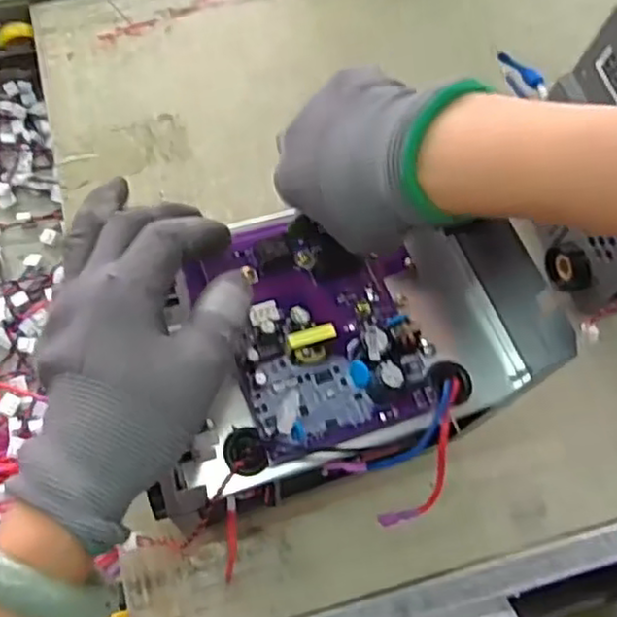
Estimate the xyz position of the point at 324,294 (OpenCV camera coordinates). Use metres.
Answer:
(0.007, -0.010, 0.399)

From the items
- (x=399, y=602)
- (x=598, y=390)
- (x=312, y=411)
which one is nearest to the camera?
(x=312, y=411)

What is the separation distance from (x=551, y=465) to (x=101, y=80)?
50.5cm

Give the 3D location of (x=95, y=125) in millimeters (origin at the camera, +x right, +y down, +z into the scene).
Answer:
(-196, -169, 592)

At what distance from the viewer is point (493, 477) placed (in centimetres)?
52.8

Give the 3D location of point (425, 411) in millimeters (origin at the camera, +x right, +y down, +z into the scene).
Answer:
(60, 53, 382)

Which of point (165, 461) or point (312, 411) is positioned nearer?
point (165, 461)

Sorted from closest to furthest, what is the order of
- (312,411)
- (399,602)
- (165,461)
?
(165,461) < (312,411) < (399,602)

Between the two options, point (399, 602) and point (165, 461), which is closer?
point (165, 461)

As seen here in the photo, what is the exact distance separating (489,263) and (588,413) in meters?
0.209

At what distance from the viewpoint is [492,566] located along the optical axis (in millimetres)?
494

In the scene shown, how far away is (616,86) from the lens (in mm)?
477

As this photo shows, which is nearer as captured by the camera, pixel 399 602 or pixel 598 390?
pixel 399 602

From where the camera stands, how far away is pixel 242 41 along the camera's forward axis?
0.655m

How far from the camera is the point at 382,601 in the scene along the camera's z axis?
1.557 feet

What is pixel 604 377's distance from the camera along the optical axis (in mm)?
567

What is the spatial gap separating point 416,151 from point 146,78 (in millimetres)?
427

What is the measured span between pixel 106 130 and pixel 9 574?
429 millimetres

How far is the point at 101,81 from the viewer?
614mm

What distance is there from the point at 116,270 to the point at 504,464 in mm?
353

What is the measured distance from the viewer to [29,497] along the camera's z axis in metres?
0.268

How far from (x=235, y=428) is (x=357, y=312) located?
0.095m

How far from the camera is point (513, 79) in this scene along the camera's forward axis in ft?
2.015
